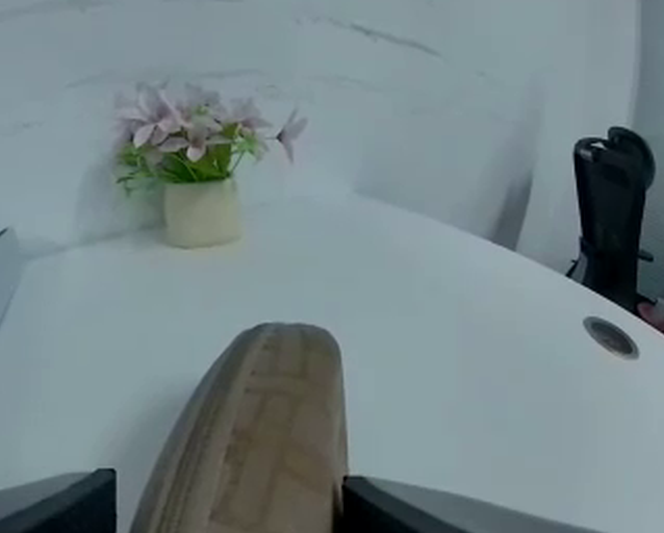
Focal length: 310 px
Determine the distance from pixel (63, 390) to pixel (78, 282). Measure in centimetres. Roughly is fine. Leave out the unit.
16
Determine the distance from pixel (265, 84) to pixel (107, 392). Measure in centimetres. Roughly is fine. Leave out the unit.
47
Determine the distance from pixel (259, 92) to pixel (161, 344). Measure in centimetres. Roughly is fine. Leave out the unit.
41
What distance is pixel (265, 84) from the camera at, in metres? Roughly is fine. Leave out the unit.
0.46
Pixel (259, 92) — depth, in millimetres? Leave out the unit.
454
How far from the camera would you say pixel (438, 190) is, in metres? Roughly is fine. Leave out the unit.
0.87
